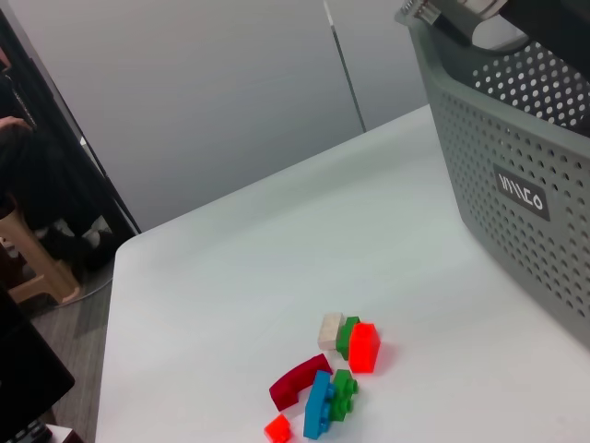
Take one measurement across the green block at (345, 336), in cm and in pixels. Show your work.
Actual span: about 3.1 cm
Edge pixels: (341, 354), (352, 316)
Apparent span = sqrt((352 - 341)^2 + (354 - 316)^2) = 40 px
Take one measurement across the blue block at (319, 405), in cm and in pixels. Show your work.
Actual span: about 1.5 cm
Edge pixels: (307, 403), (329, 407)
Apparent span = sqrt((329 - 307)^2 + (407 - 403)^2) = 22 px
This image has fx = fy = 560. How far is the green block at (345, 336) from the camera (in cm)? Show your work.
Distance = focal length * actual span / apparent span = 560 * 3.1 / 40 = 43.4 cm
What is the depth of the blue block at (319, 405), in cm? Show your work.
Distance = focal length * actual span / apparent span = 560 * 1.5 / 22 = 38.2 cm
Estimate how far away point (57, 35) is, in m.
0.781
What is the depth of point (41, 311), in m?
2.303
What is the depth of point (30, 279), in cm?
234.4
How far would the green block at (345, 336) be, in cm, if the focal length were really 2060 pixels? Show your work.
Distance = focal length * actual span / apparent span = 2060 * 3.1 / 40 = 159.7 cm
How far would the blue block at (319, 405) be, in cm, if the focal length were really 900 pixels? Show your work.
Distance = focal length * actual span / apparent span = 900 * 1.5 / 22 = 61.4 cm
